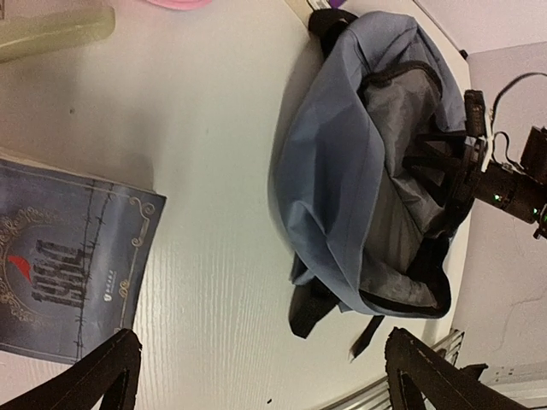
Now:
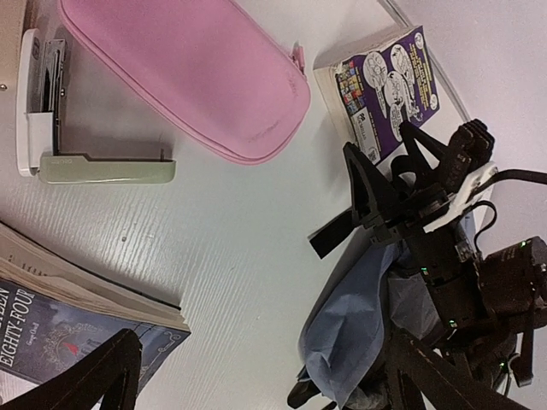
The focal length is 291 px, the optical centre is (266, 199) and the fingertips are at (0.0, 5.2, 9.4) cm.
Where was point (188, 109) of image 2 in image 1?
out of view
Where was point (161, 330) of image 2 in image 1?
[124, 197]
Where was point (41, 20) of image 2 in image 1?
out of view
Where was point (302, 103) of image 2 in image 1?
out of view
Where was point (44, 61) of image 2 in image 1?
out of view
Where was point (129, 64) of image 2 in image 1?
out of view
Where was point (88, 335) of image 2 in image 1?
[35, 231]
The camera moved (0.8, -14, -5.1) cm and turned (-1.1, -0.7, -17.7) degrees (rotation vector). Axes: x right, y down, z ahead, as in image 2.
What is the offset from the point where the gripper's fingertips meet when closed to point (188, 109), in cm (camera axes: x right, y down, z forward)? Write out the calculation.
Same point in image 1: out of view, so can't triangulate
Depth by eye ~ 19.1 cm
Right of the camera ~ -5.4 cm
Down from the camera ~ -6.2 cm
From the fingertips = (right, down, depth) - fingertips = (-5.4, -6.2, 19.1) - (0.0, 5.2, 9.4) = (-5.4, -11.4, 9.7) cm
Would closing now pinch that exact spot? no
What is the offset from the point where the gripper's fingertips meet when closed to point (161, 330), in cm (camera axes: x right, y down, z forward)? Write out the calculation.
Same point in image 1: (124, 197)
Lens distortion: too large to triangulate
Depth by eye ~ 21.5 cm
Right of the camera ~ -8.7 cm
Down from the camera ~ 10.9 cm
From the fingertips = (right, down, depth) - fingertips = (-8.7, 10.9, 21.5) - (0.0, 5.2, 9.4) = (-8.7, 5.7, 12.1) cm
Would closing now pinch that exact spot? no
